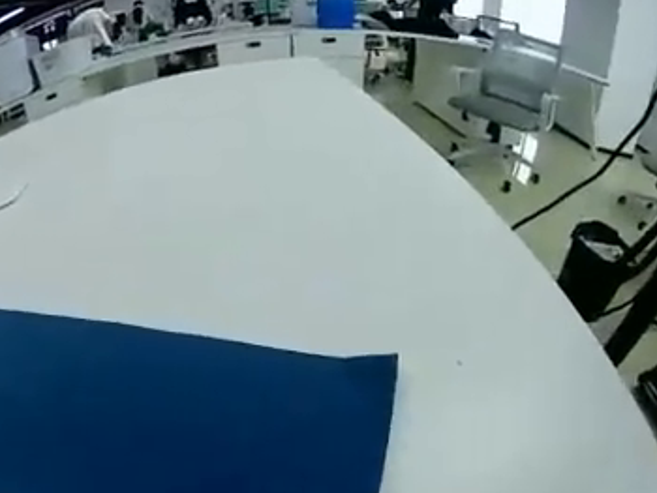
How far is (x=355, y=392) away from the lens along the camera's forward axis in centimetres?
14.7

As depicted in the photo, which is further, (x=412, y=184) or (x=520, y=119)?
(x=520, y=119)

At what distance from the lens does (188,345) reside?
165mm

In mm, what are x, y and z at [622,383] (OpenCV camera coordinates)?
(151, 58, 152)

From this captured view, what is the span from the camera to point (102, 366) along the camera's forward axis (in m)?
0.155

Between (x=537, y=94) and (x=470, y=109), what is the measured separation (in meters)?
0.456

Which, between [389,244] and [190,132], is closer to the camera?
[389,244]

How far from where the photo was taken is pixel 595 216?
2000 millimetres

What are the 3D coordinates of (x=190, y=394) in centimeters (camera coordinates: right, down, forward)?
(-5.6, 5.8, 14.5)

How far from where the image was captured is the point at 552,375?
0.156 m

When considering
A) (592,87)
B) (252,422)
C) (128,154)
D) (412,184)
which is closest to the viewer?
(252,422)

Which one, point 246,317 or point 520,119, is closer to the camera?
point 246,317

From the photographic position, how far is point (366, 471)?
12.1 cm

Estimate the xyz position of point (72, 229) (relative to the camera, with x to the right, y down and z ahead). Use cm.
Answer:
(-21.4, -2.8, 28.7)

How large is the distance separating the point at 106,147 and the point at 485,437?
0.512m

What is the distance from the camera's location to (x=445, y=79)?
2.780 m

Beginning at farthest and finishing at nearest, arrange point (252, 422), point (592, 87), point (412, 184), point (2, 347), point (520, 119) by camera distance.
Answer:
point (592, 87) → point (520, 119) → point (412, 184) → point (2, 347) → point (252, 422)

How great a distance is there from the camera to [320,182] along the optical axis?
0.303 meters

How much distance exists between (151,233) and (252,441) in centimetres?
18.1

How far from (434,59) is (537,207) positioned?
1.617 metres

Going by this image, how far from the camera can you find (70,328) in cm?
17.3

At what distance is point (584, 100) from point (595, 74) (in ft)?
1.043

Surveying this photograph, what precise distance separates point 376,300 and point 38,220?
330 mm
